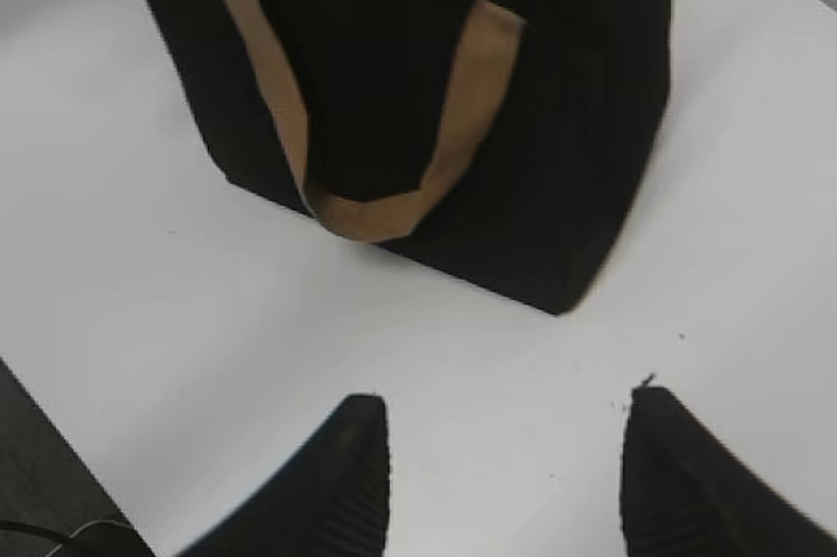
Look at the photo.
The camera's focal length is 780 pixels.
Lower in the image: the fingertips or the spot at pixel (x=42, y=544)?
the spot at pixel (x=42, y=544)
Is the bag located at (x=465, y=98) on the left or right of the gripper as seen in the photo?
left
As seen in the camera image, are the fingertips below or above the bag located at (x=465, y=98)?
below
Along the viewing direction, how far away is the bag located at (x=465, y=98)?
37.2 centimetres
